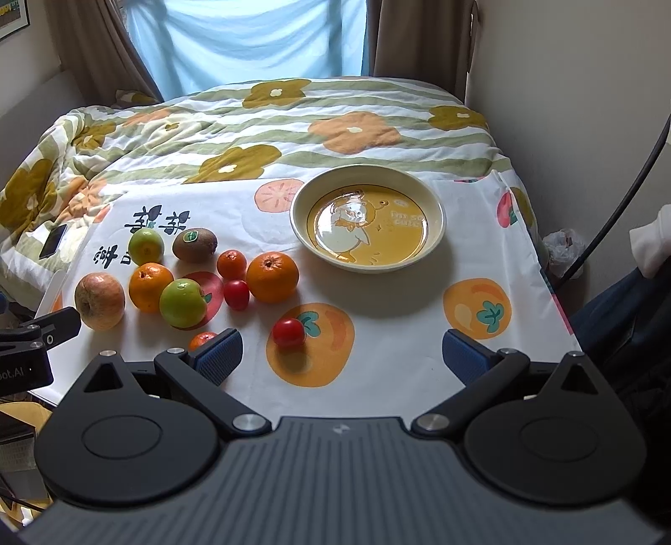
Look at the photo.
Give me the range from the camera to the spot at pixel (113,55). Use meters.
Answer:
1.093m
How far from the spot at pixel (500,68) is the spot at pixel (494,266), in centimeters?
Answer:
110.0cm
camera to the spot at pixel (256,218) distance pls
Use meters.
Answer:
0.434m
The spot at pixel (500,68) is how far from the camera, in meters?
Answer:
0.983m
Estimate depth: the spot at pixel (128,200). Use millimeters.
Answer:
479mm
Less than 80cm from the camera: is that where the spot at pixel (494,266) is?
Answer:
yes
